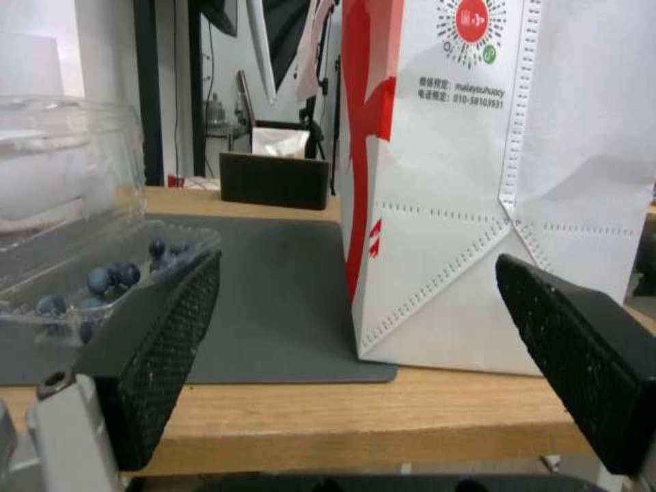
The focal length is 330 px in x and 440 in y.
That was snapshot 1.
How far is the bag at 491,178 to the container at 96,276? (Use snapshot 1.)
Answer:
34.5 cm
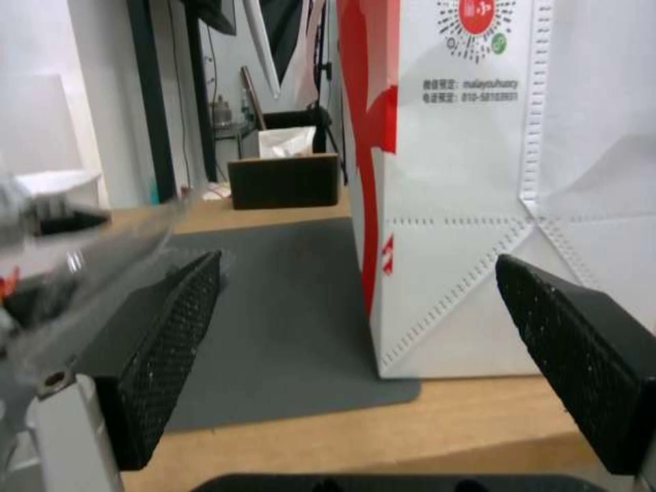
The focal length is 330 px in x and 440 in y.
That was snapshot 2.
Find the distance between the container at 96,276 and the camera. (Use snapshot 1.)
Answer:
31.1 cm
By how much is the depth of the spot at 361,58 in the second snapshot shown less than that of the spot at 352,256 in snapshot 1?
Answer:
5.4 cm
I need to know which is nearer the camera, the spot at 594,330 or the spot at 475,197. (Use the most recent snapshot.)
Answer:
the spot at 594,330
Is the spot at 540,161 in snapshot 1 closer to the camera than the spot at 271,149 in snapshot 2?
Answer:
yes
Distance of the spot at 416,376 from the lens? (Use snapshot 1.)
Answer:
24.6 cm
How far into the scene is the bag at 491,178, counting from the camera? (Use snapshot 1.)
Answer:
22.0 cm
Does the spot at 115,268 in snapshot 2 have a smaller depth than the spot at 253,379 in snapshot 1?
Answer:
no
